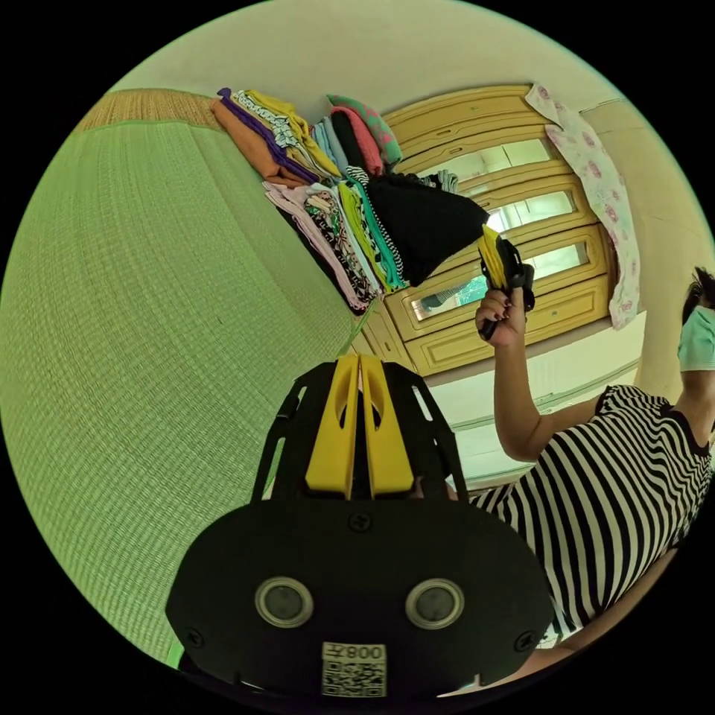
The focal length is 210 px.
Q: Find the distance between the point at (196, 247) and the point at (245, 472). (Unit: metres) Number only.
A: 0.467
Q: Which of the point at (245, 472) or the point at (265, 289) is the shorter distance from the camera?
A: point at (245, 472)
Q: What's the depth of the point at (196, 247) in this frame (metres)? Number only.
A: 0.324
Q: Is the camera more than 0.3 metres away from the point at (217, 255)? Answer yes or no.
A: yes
Q: Distance from camera: which is greater, the point at (489, 358) or the point at (372, 208)?
A: point at (489, 358)
Q: Range to the point at (283, 194) (metres)? Number only.
A: 0.607
